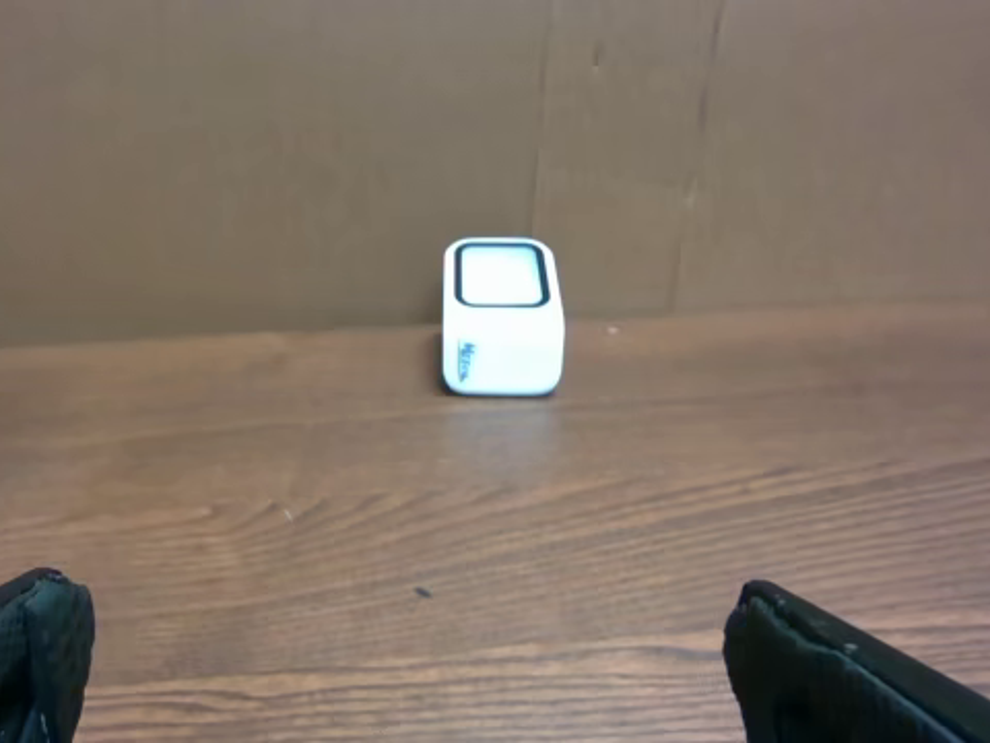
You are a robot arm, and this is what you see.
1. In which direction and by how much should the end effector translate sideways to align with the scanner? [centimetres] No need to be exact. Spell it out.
seven centimetres to the right
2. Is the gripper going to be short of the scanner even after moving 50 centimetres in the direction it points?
no
